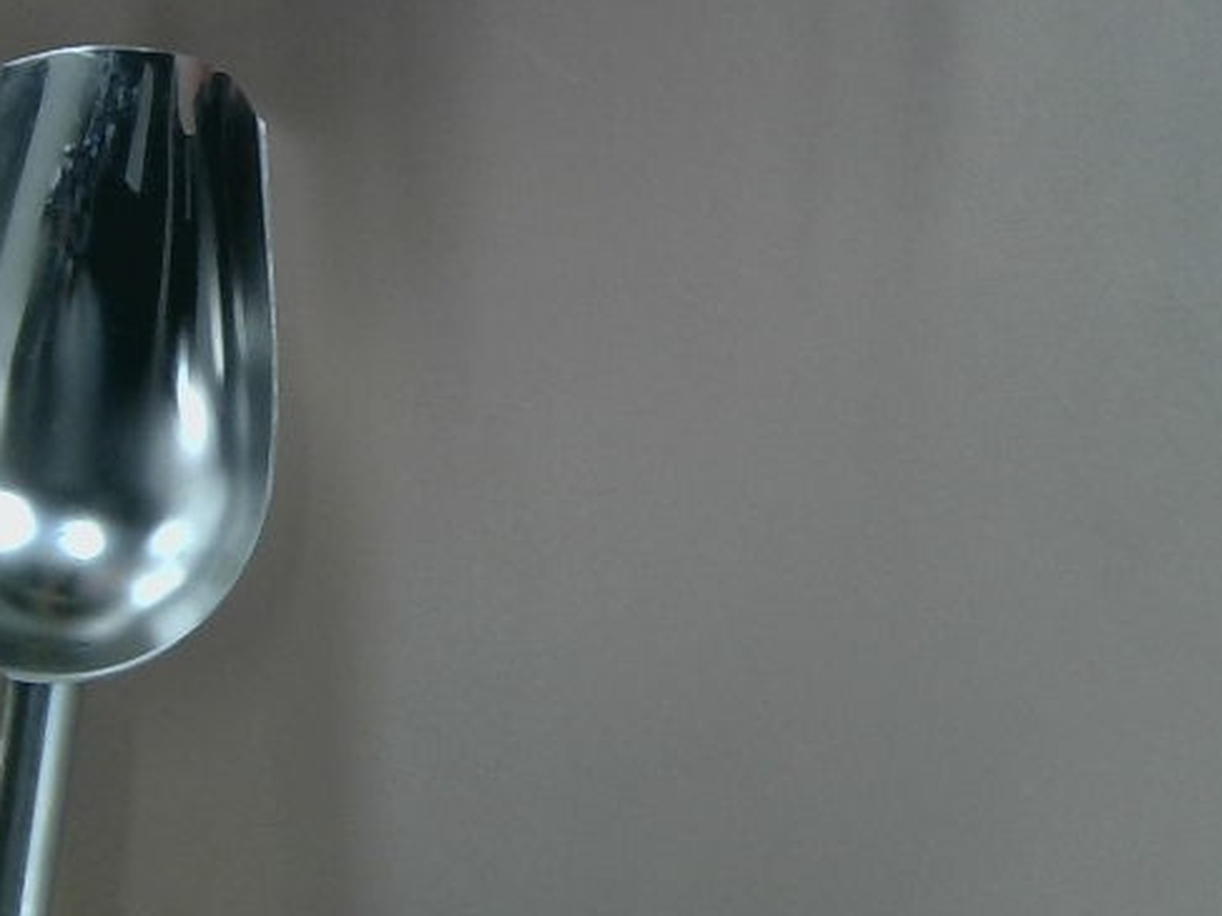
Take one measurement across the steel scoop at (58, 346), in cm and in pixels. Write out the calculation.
Actual span: about 18.1 cm
Opposite edges: (58, 51), (58, 821)
Span in pixels = 821 - 51 = 770 px
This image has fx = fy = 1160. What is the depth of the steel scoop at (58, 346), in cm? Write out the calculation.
Depth = focal length * actual span / span in pixels = 1160 * 18.1 / 770 = 27.3 cm
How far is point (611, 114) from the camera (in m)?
0.289
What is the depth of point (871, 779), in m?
0.314
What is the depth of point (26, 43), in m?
0.288
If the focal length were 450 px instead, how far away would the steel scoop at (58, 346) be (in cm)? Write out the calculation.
Depth = focal length * actual span / span in pixels = 450 * 18.1 / 770 = 10.6 cm
